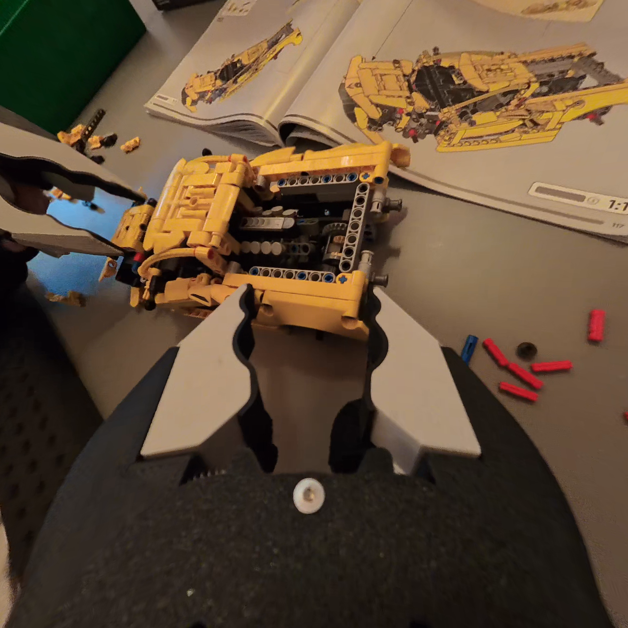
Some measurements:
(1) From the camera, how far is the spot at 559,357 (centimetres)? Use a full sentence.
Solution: The distance between the lens and the spot at 559,357 is 13.1 centimetres.
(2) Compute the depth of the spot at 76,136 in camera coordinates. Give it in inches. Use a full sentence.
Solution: The distance from the camera to the spot at 76,136 is 16.0 inches.
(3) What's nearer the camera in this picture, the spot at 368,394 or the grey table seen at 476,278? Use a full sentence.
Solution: The spot at 368,394 and the grey table seen at 476,278 differ in depth, and the closer of them is the spot at 368,394.
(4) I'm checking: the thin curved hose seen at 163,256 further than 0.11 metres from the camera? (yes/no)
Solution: Yes
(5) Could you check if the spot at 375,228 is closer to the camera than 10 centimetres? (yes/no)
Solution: No
